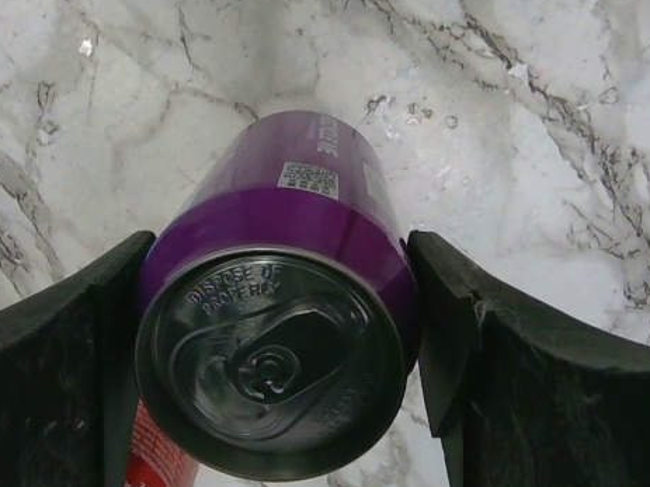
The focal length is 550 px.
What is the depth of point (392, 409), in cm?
11.1
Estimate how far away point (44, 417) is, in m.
0.077
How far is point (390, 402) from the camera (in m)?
0.111
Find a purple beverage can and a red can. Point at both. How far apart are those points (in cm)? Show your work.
Purple beverage can: pixel (275, 352), depth ≈ 10.7 cm
Red can: pixel (160, 472), depth ≈ 17.3 cm
Difference across the image ≈ 7.2 cm
Depth difference = 17.3 - 10.7 = 6.6 cm
Straight-line distance = √(difference across the image² + depth difference²) = √(7.2² + 6.6²) = 9.8 cm
